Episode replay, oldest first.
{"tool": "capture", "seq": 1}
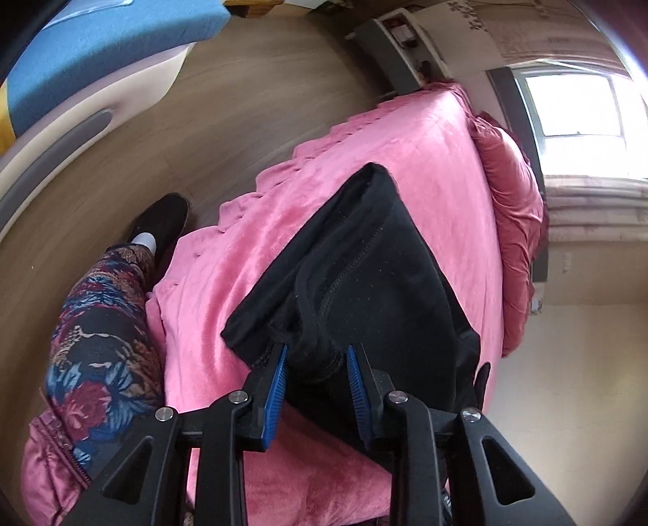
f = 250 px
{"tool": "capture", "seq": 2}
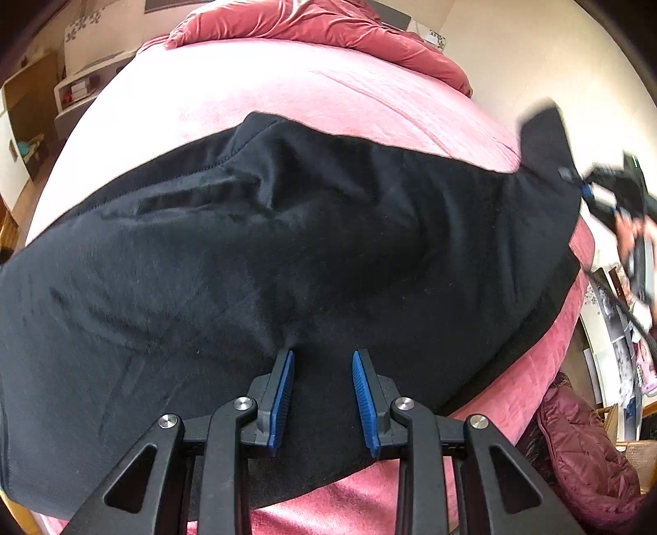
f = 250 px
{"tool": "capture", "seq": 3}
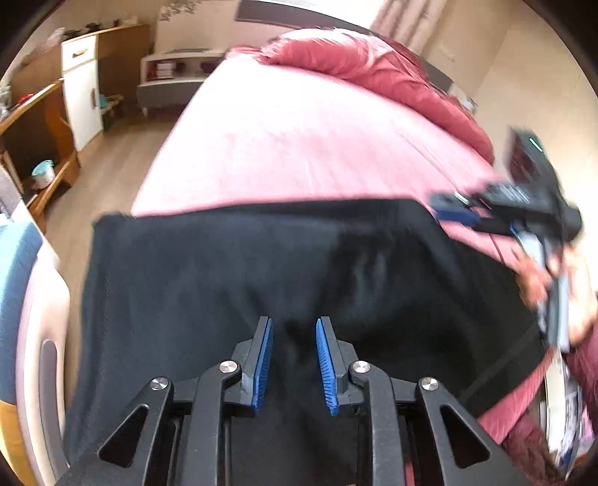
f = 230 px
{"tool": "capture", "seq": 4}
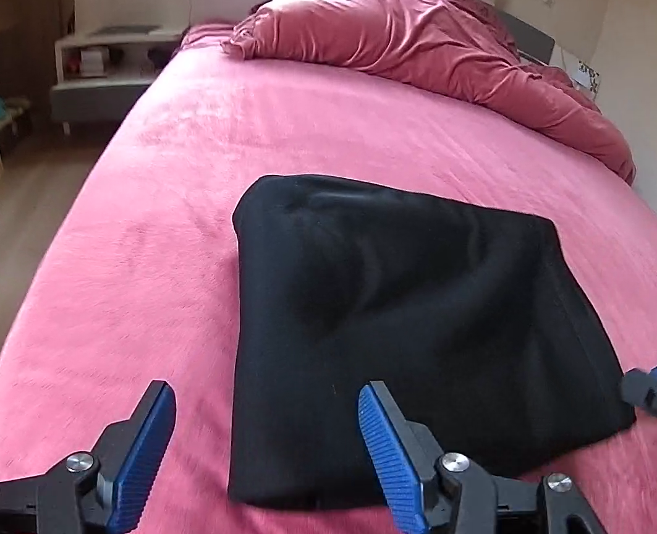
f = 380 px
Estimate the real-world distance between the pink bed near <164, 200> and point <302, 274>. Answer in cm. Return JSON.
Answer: {"answer_cm": 21.5}
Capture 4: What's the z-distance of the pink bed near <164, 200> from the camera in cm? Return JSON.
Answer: {"answer_cm": 35.4}
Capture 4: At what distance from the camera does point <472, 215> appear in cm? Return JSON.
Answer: {"answer_cm": 29.1}
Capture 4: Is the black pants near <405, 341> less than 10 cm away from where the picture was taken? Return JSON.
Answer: {"answer": false}
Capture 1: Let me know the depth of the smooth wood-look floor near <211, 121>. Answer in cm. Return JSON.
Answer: {"answer_cm": 51.8}
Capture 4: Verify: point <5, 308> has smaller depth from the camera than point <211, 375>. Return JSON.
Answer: {"answer": false}
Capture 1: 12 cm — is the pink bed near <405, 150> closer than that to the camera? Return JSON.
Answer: {"answer": false}
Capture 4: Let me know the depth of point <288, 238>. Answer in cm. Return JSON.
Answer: {"answer_cm": 23.5}
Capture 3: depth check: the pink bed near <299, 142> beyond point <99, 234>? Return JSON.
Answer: {"answer": true}
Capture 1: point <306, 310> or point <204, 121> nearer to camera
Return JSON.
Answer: {"answer": "point <306, 310>"}
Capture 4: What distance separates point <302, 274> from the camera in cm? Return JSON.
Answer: {"answer_cm": 21.6}
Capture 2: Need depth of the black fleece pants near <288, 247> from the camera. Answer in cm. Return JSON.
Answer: {"answer_cm": 14.0}
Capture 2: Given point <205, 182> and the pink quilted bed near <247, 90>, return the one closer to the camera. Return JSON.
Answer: {"answer": "point <205, 182>"}
